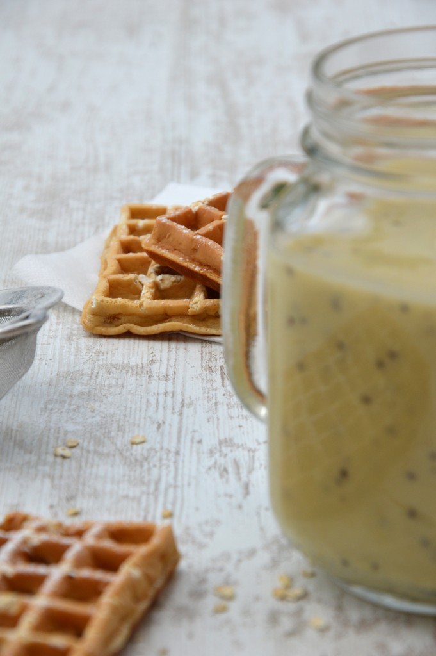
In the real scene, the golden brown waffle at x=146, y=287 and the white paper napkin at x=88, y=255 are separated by 10 cm, point to point.
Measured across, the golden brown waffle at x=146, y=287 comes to 10 cm.
